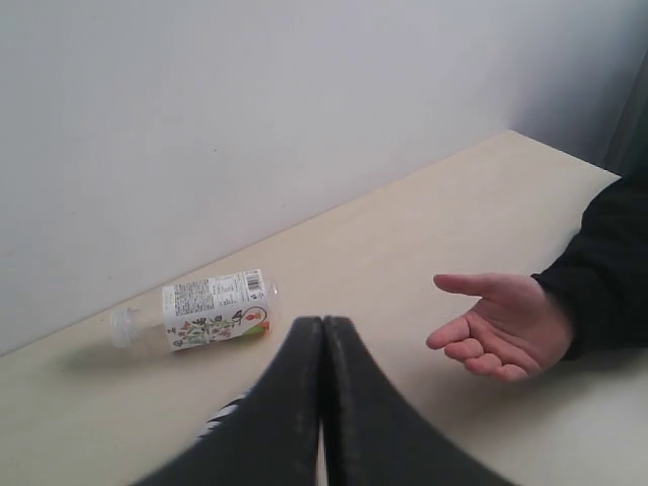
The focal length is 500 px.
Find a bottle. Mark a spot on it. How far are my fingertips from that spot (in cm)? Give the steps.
Where the fingertips would meet: at (329, 353), depth: about 12.0 cm
Bottle: at (198, 313), depth: about 53.5 cm
Forward = object depth - fingertip depth = 53.5 - 12.0 = 41.5 cm
Right of the fingertips: about -13.4 cm
Down from the fingertips: about 6.8 cm
Distance = sqrt(forward^2 + right^2 + down^2) = sqrt(41.5^2 + (-13.4)^2 + 6.8^2) = 44.1 cm
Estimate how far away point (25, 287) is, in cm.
53.8
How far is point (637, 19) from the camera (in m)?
1.074
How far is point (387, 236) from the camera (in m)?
0.731
